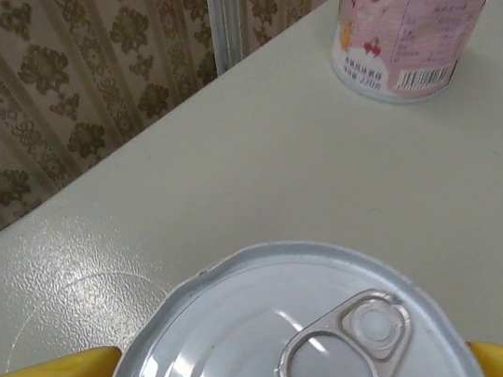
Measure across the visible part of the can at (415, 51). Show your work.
Physical size ≈ 6.9 cm
Opposite edges: (333, 51), (461, 51)
Size in pixels = 461 - 333 = 128 px
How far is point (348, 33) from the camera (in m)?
0.19
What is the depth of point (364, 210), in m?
0.17
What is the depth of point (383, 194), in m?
0.17
